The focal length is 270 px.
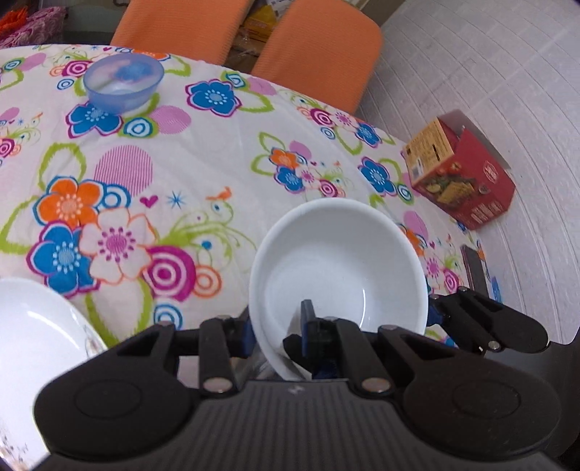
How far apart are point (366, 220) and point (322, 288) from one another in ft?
0.17

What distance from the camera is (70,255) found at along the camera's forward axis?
0.16 metres

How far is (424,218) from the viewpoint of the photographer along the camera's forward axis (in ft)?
1.47

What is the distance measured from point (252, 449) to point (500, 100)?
2.678 ft

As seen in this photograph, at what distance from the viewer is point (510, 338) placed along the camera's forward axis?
0.11 meters

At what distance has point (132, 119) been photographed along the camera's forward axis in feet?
0.80

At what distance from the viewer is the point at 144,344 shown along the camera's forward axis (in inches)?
3.06

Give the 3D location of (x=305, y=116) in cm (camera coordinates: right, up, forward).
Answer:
(0.9, 20.1, 40.4)

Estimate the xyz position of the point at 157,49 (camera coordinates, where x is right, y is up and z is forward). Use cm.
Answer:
(-42.8, 57.6, 57.2)

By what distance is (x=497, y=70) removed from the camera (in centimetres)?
48.3

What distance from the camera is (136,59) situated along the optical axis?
236mm

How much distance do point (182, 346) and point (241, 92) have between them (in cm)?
37.7

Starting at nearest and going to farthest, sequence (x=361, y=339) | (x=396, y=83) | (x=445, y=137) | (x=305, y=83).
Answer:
(x=361, y=339)
(x=445, y=137)
(x=305, y=83)
(x=396, y=83)

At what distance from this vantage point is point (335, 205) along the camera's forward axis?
149 millimetres

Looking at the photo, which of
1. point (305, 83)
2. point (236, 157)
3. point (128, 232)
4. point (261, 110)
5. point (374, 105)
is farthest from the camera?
point (374, 105)

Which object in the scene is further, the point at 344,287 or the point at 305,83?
the point at 305,83

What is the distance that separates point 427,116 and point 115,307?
90.6 centimetres

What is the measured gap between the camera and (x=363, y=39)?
693mm

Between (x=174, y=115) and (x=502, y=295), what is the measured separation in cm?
69.7

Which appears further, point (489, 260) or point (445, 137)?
point (489, 260)

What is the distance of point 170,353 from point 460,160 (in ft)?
1.60

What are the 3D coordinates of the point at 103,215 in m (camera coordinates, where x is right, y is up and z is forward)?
(-0.175, 0.023, 0.193)
